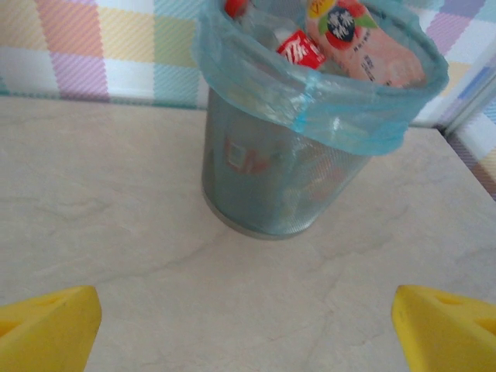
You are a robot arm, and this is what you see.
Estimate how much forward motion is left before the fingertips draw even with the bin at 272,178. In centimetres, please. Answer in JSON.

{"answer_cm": 25.8}

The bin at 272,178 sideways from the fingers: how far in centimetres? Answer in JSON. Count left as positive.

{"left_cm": -3.4}

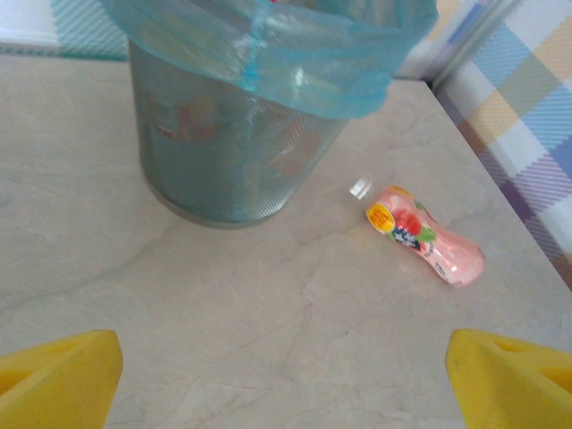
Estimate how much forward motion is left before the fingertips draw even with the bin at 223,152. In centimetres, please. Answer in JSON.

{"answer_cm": 23.9}

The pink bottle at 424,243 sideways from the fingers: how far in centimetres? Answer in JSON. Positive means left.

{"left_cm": -19.4}

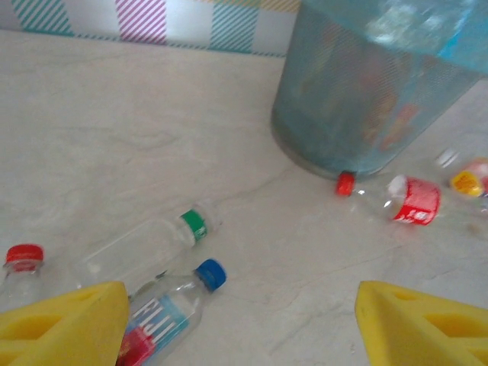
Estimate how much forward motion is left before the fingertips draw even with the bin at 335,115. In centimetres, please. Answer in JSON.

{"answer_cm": 29.7}

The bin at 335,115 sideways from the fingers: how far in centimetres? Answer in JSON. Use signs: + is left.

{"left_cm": -11.8}

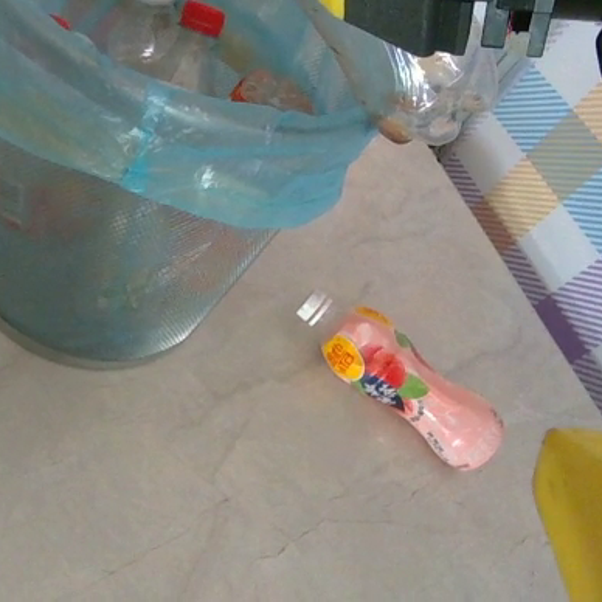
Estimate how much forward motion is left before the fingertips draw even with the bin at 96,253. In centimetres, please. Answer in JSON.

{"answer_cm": 24.7}

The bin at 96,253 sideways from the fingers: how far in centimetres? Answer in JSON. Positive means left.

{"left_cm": 9.0}

